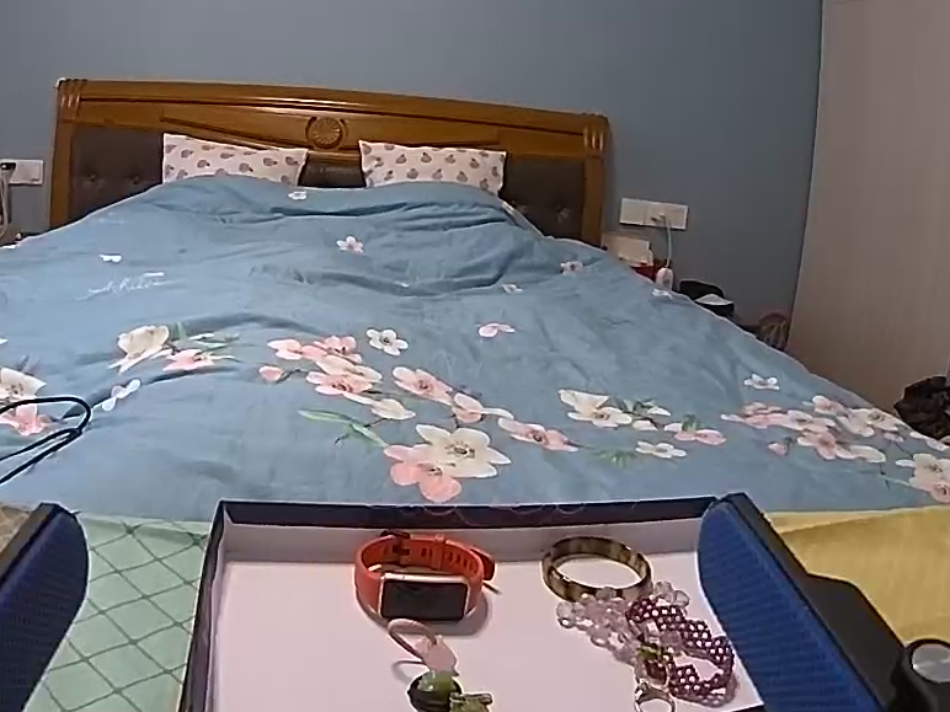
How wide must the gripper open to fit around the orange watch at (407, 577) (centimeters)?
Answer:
6.4 cm.
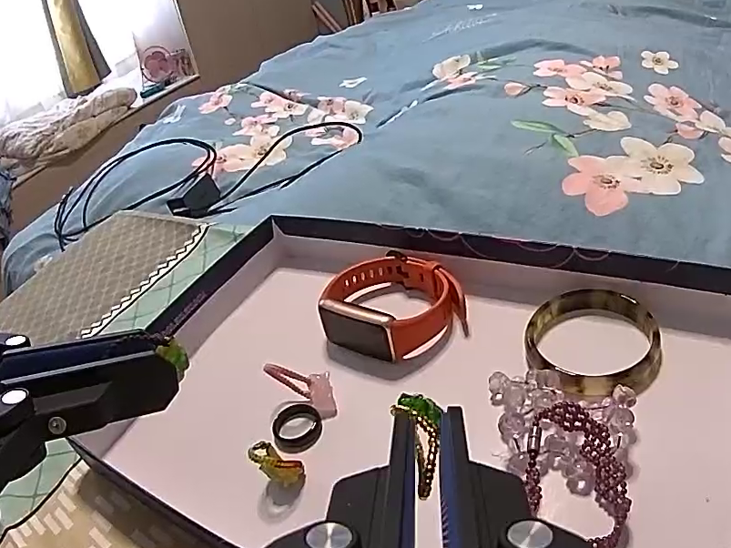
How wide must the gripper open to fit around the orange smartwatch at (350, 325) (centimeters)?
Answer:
6.9 cm.
